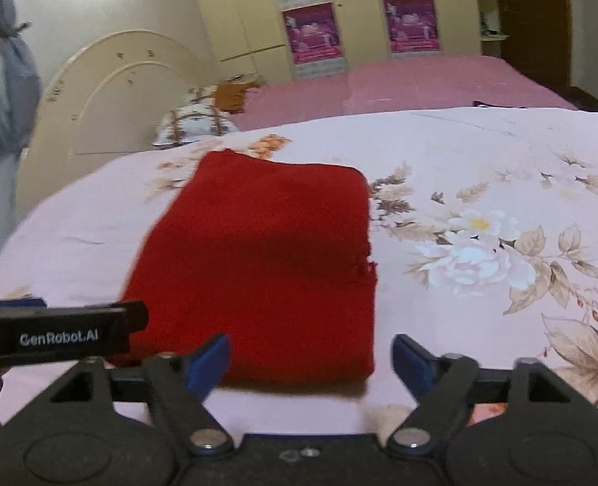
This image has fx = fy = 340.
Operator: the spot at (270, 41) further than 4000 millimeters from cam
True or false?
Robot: False
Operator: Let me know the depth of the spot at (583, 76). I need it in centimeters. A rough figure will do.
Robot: Estimated at 224 centimeters.
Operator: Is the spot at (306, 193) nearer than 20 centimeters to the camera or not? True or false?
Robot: False
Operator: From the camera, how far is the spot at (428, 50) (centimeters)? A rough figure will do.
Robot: Depth: 222 centimeters.
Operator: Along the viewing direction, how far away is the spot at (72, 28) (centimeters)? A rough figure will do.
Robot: The camera is 109 centimeters from the spot at (72, 28).
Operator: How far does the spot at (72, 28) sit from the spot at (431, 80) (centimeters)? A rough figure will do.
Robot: It comes to 169 centimeters.
